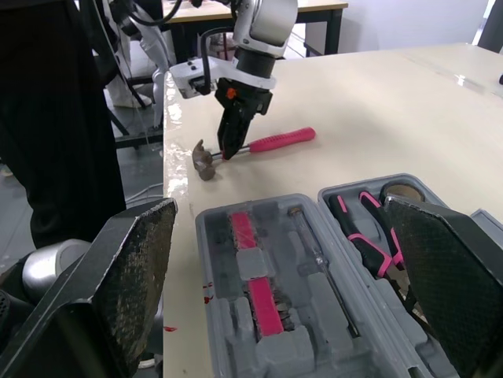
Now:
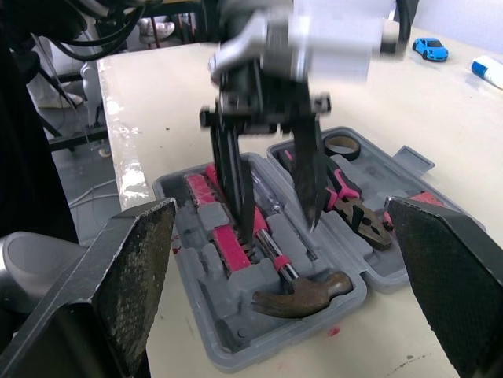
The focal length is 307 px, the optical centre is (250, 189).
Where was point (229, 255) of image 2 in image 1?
[262, 315]
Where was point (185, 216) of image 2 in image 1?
[222, 257]
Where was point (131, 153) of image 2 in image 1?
[181, 176]
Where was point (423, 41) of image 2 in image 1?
out of view
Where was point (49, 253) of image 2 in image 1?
hidden
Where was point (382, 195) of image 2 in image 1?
hidden
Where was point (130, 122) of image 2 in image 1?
[185, 142]
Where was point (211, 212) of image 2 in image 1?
[249, 259]
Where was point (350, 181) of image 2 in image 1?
hidden
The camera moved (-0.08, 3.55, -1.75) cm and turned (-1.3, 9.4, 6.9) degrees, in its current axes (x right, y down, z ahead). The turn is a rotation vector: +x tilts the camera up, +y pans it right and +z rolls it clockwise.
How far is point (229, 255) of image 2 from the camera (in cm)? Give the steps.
Same point in image 1: (262, 315)
Lens distortion: small
With the camera's turn undone = (262, 315) rotated by (1.3, -9.4, -6.9) degrees = (226, 308)
Parallax in y = 308 − 255 = 53 px
Pixels from centre = 308 − 189 = 119 px
Depth = (focal length × move down − pixels from centre × move ahead) / parallax = (307 × 3.55 − 119 × (-1.75)) / 53 = (1089.85 − (-208.25)) / 53 = 1298.1 / 53 = 24.5 cm
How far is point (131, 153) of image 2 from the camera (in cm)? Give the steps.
Same point in image 1: (181, 176)
Lens distortion: small
With the camera's turn undone = (181, 176) rotated by (1.3, -9.4, -6.9) degrees = (124, 180)
Parallax in y = 180 − 153 = 27 px
Pixels from centre = 180 − 189 = -9 px
Depth = (focal length × move down − pixels from centre × move ahead) / parallax = (307 × 3.55 − (-9) × (-1.75)) / 27 = (1089.85 − 15.75) / 27 = 1074.1 / 27 = 39.8 cm
